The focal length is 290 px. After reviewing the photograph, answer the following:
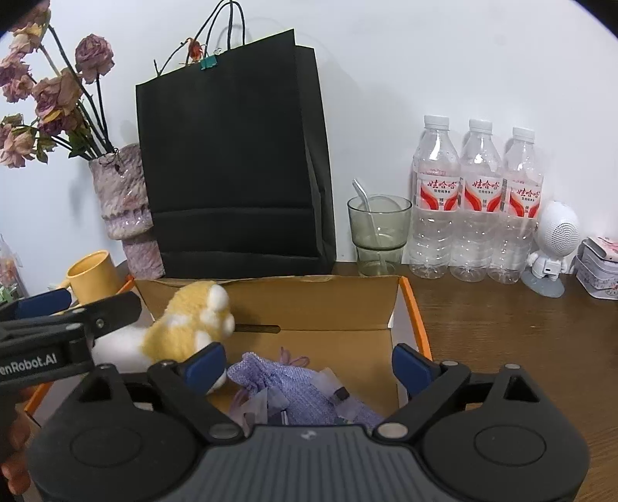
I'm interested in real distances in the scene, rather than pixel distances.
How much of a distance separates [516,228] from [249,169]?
357 millimetres

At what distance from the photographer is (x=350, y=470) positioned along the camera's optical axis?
44 mm

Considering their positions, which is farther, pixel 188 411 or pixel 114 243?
pixel 114 243

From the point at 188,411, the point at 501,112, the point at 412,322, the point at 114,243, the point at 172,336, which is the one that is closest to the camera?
the point at 188,411

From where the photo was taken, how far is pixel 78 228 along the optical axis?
611 mm

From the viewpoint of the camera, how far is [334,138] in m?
0.370

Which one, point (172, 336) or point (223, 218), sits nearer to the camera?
point (172, 336)

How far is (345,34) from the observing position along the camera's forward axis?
0.280m

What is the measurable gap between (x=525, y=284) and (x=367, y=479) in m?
0.445

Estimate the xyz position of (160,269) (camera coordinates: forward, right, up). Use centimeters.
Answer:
(46.4, -26.6, 1.5)

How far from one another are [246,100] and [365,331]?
0.289 metres

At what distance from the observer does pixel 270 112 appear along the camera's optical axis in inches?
10.34

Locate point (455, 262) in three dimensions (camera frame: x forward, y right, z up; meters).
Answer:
(0.383, 0.212, 0.023)

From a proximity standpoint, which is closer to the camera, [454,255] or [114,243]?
[454,255]

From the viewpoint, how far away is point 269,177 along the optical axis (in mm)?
304

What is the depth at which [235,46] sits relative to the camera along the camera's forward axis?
1.025ft

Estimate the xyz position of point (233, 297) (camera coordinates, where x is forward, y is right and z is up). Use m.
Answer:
(0.312, -0.085, -0.022)

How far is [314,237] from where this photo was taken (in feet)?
1.070

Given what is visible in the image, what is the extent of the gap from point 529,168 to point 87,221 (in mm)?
928

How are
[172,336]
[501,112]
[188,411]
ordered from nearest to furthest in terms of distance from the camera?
1. [188,411]
2. [172,336]
3. [501,112]

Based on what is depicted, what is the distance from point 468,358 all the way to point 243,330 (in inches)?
10.06

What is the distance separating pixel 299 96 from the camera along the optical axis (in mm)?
242

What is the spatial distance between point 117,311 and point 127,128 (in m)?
0.494
